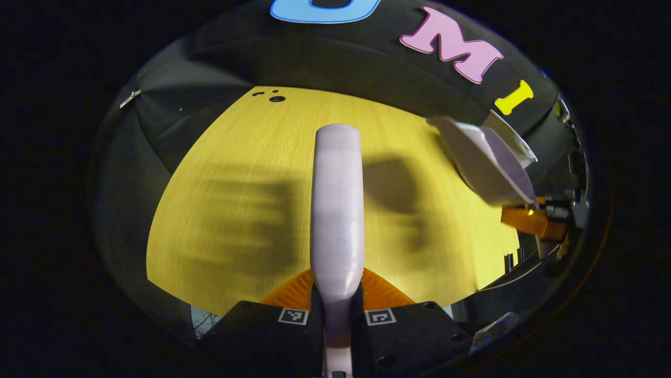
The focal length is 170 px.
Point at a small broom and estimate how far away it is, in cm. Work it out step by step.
Location: (337, 210)
Endpoints: (310, 250), (364, 250)
Span in pixels = 364 - 310 = 54 px
True span: about 3.6 cm
Distance = focal length * true span / span in pixels = 170 * 3.6 / 54 = 11.3 cm
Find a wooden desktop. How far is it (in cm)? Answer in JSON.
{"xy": [236, 210], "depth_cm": 23.4}
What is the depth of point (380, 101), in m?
0.51
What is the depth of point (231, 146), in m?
0.30
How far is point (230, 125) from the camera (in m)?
0.33
